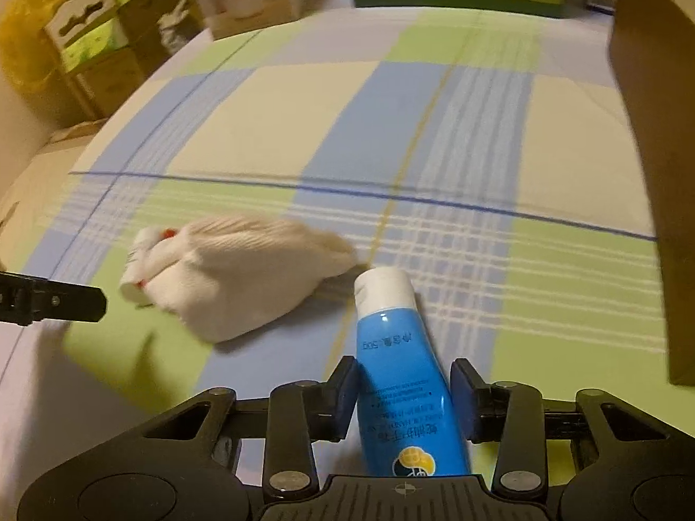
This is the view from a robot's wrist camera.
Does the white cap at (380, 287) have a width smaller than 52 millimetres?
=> Yes
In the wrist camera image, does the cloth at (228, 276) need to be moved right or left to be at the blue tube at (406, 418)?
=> Right
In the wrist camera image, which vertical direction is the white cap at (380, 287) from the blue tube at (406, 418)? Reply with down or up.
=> Up
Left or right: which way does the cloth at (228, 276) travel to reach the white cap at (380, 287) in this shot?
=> Right
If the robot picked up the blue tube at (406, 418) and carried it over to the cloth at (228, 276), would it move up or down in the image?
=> Up
